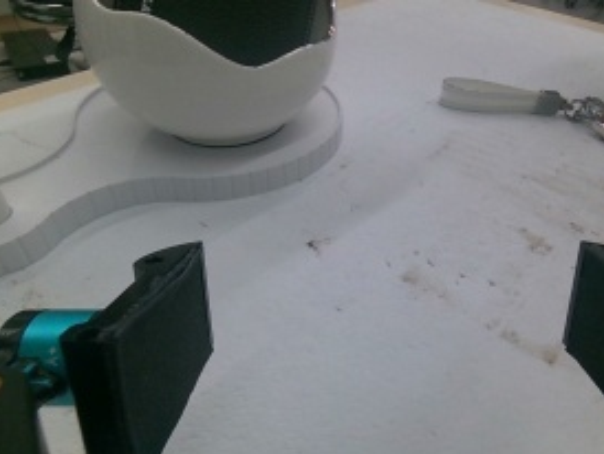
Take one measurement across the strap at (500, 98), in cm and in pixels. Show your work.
Real span ≈ 9.3 cm
Edge pixels: (443, 91), (563, 106)
Apparent span = sqrt((563 - 443)^2 + (106 - 91)^2) = 121 px
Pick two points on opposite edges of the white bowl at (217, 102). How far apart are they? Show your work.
Real span ≈ 11.6 cm
Edge pixels: (90, 65), (318, 91)
Apparent span = sqrt((318 - 90)^2 + (91 - 65)^2) = 229 px
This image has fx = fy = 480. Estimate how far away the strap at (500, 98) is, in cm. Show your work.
Distance = focal length * real span / apparent span = 480 * 9.3 / 121 = 36.9 cm
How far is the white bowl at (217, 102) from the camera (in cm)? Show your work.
Distance = focal length * real span / apparent span = 480 * 11.6 / 229 = 24.3 cm
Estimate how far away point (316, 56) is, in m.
0.249
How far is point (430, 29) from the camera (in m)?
0.527
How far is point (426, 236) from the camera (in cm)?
25.3
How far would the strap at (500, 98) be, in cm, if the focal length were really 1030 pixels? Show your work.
Distance = focal length * real span / apparent span = 1030 * 9.3 / 121 = 79.2 cm
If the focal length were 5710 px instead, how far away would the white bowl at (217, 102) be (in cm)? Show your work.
Distance = focal length * real span / apparent span = 5710 * 11.6 / 229 = 289.2 cm
